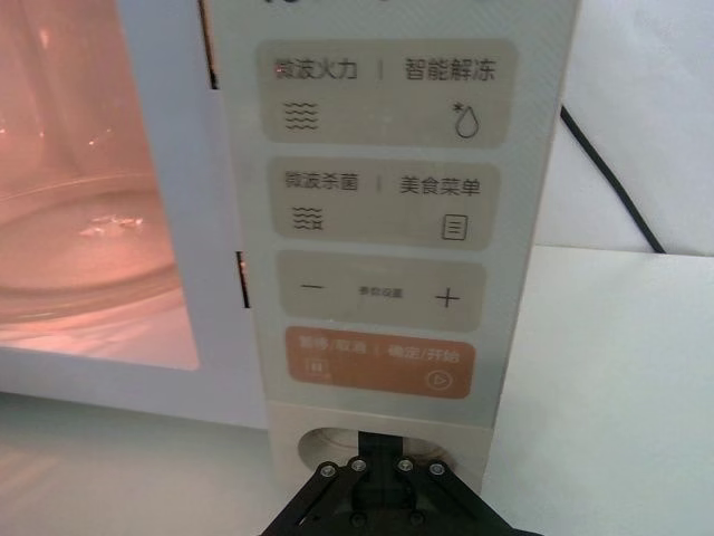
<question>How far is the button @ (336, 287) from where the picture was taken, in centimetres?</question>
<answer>12.5 cm</answer>
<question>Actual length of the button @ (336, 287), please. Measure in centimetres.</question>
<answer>5.7 cm</answer>
